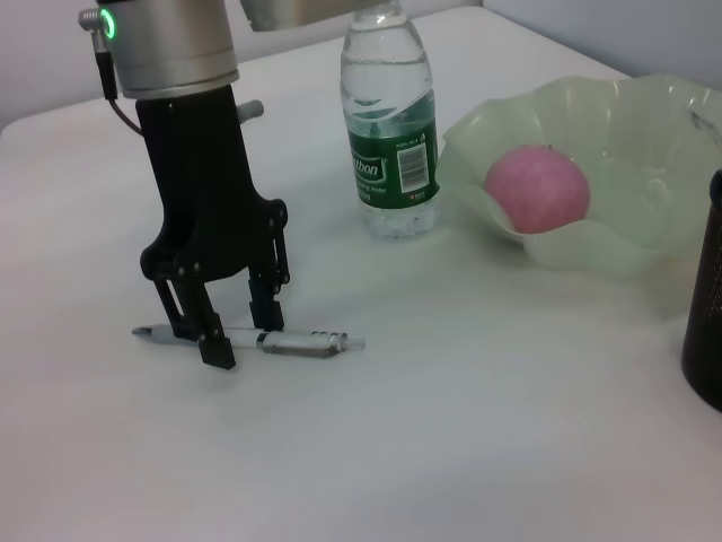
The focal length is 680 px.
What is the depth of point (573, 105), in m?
0.518
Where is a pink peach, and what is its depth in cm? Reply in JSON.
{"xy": [539, 190], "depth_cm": 42.0}
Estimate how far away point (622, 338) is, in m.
0.378
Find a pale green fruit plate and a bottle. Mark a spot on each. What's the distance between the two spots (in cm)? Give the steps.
Pale green fruit plate: pixel (643, 123), depth ≈ 50.1 cm
Bottle: pixel (389, 130), depth ≈ 43.1 cm
Gap across the image ≈ 18.7 cm
Depth gap = 50.1 - 43.1 = 7.0 cm
Distance = √(gap across the image² + depth gap²) = √(18.7² + 7.0²) = 20.0 cm
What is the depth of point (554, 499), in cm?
30.4
